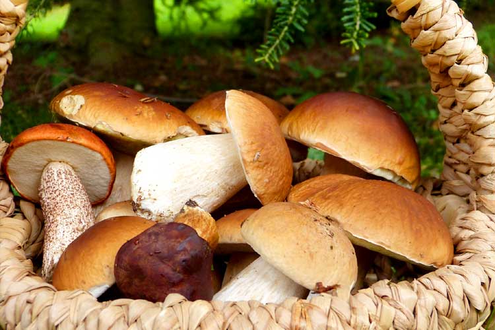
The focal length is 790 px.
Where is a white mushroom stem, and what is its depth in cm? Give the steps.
Location: (61, 212)
Edges: (49, 279), (65, 163)
Span in pixels = √((65 − 49)² + (279 − 163)²) = 117 px
True span ≈ 7.9 cm
Distance from the camera = focal length × true span / span in pixels = 790 × 7.9 / 117 = 53.3 cm
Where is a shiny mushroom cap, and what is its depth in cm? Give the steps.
Location: (123, 115)
Edges: (52, 99), (202, 134)
Span in pixels = √((202 − 52)² + (134 − 99)²) = 154 px
True span ≈ 10.8 cm
Distance from the camera = focal length × true span / span in pixels = 790 × 10.8 / 154 = 55.4 cm
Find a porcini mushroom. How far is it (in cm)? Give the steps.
Location: (387, 220)
Edges: (293, 195), (453, 249)
Span in pixels = √((453 − 293)² + (249 − 195)²) = 169 px
True span ≈ 10.6 cm
Distance from the camera = focal length × true span / span in pixels = 790 × 10.6 / 169 = 49.6 cm
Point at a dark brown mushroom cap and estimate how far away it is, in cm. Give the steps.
Location: (165, 264)
Edges: (115, 266), (212, 262)
Span in pixels = √((212 − 115)² + (266 − 262)²) = 97 px
True span ≈ 5.5 cm
Distance from the camera = focal length × true span / span in pixels = 790 × 5.5 / 97 = 44.8 cm
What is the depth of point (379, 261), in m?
0.56
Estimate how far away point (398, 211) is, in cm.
49.2
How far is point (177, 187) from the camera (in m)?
0.53
